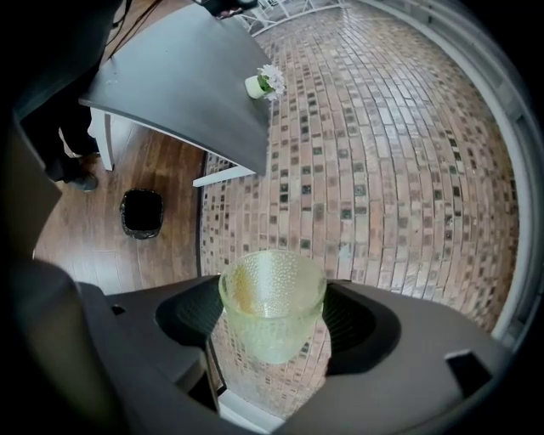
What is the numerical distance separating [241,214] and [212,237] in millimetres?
372

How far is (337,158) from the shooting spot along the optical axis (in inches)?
20.83

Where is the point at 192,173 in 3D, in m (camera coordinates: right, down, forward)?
(-0.734, -0.368, 1.040)

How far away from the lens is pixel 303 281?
0.101 metres

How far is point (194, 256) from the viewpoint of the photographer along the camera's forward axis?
104.2cm

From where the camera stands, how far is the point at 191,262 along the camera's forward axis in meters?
1.016

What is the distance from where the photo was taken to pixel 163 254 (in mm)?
816

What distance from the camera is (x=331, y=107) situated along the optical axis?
1.764ft

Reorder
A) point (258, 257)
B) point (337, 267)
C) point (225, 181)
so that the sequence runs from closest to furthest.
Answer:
1. point (258, 257)
2. point (337, 267)
3. point (225, 181)

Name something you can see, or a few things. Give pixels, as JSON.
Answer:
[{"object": "pale green dimpled glass cup", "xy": [272, 293]}, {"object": "bin", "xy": [142, 213]}]

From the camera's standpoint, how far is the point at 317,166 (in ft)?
1.886

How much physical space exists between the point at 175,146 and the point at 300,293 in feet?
4.370

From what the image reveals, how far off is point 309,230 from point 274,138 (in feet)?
1.870

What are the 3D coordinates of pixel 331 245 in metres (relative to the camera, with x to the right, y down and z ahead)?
(0.263, 0.143, 0.526)

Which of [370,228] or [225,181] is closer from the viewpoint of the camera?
[370,228]

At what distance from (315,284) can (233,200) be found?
2.705 ft

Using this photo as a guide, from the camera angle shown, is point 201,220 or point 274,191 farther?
point 201,220

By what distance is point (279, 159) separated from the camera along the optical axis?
68.3 cm
